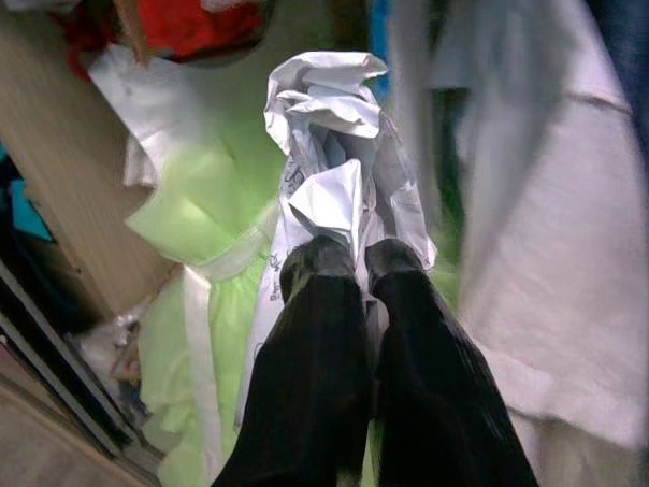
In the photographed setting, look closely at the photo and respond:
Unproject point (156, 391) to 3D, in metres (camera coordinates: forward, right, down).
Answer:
(0.481, -0.186, 0.164)

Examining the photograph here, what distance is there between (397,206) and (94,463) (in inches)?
43.50

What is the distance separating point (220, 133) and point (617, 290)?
0.33 meters

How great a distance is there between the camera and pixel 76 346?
72.9 cm

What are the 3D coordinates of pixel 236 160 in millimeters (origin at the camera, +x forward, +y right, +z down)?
(413, -84, -79)

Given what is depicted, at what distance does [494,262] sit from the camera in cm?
23.5

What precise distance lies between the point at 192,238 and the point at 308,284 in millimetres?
363

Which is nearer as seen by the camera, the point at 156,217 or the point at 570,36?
the point at 570,36

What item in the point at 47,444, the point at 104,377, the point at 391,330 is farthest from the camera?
the point at 47,444

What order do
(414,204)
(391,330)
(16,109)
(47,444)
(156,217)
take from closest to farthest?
1. (391,330)
2. (414,204)
3. (156,217)
4. (16,109)
5. (47,444)

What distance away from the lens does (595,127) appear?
0.604 feet

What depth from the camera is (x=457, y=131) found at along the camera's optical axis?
347mm

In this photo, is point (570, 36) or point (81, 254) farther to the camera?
point (81, 254)

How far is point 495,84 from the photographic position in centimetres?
28.6

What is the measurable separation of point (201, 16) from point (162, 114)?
16.6 centimetres

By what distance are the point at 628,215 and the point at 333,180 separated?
0.17m

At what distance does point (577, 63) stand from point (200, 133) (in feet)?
0.99

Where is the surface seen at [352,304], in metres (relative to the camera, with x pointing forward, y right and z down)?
(0.069, 0.004, 0.010)

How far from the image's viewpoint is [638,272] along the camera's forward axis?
209mm

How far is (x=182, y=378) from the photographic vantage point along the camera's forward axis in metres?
0.48

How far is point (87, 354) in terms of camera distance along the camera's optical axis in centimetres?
74.3

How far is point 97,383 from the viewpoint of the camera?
78.0cm
